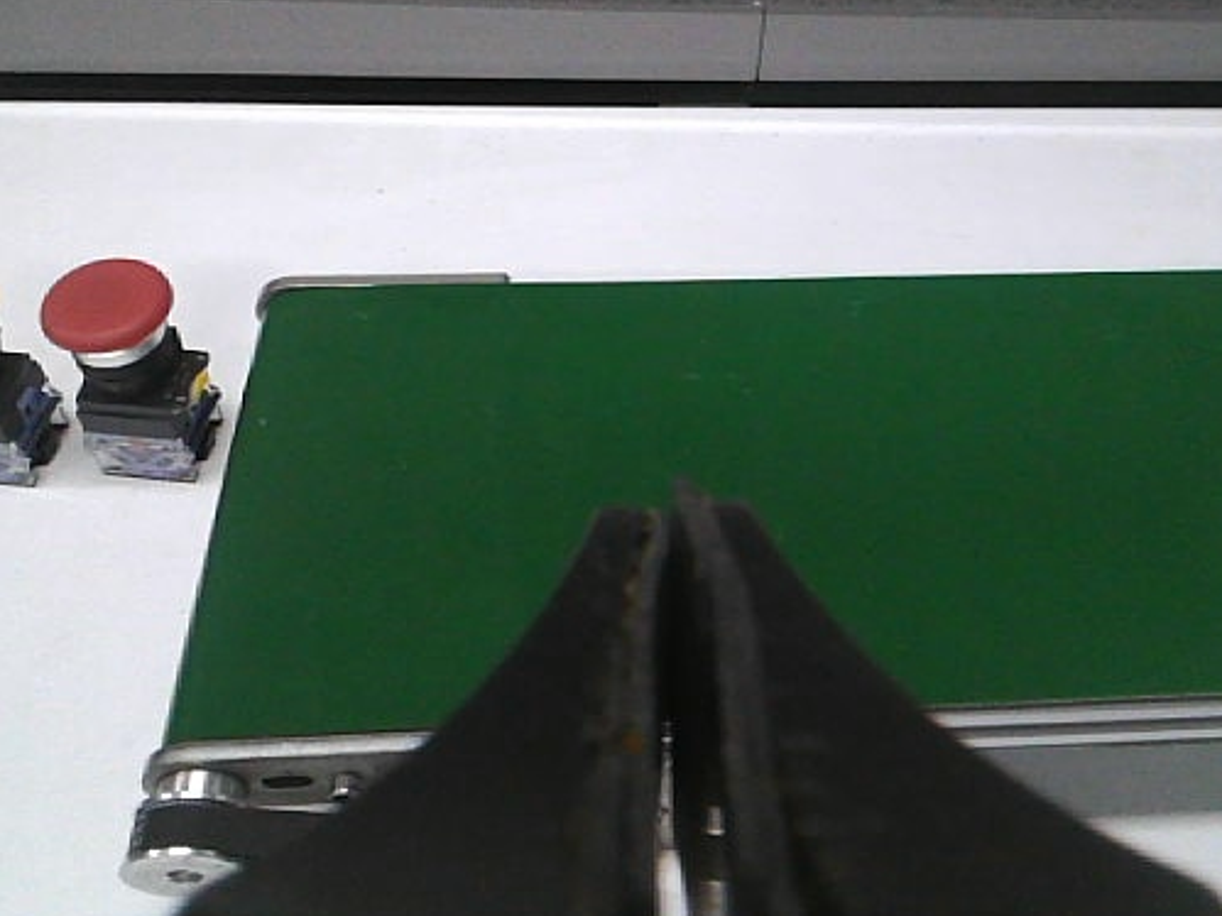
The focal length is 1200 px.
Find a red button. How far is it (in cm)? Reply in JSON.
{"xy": [104, 307], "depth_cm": 37.2}
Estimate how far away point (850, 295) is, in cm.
39.3
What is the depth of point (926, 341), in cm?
37.9
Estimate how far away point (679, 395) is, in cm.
36.2
